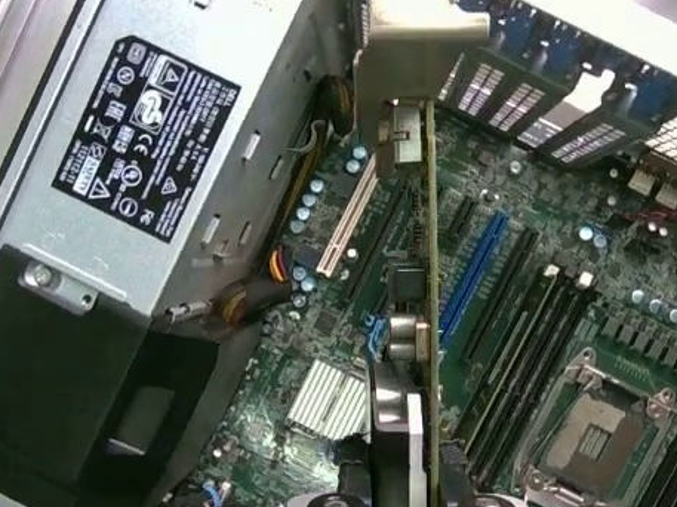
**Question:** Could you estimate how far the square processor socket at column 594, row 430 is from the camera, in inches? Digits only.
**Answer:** 14.2

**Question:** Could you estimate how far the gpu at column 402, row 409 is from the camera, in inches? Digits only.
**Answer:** 5.2

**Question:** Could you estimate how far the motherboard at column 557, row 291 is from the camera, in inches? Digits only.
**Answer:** 13.9

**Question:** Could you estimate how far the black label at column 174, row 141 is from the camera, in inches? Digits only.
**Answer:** 8.5

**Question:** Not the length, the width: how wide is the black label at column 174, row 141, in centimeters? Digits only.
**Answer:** 5.0

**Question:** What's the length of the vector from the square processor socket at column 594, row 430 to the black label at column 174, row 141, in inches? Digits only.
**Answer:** 11.7

